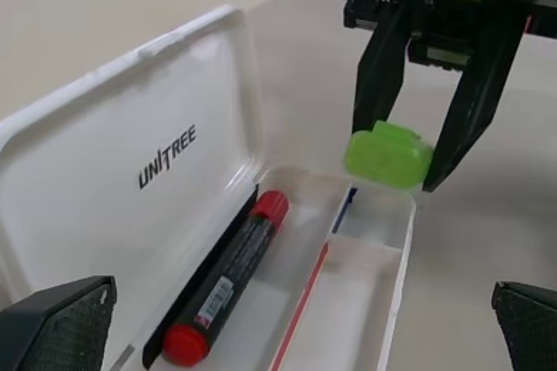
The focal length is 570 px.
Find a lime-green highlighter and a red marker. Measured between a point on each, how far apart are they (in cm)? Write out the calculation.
Lime-green highlighter: at (388, 154), depth ~ 22.1 cm
Red marker: at (204, 314), depth ~ 22.2 cm
Gap across the image ~ 9.6 cm
Depth gap = 22.2 - 22.1 = 0.1 cm
Straight-line distance = sqrt(gap across the image**2 + depth gap**2) = sqrt(9.6**2 + 0.1**2) = 9.6 cm
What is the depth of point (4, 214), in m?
0.148
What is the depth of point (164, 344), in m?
0.218
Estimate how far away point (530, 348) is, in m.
0.091
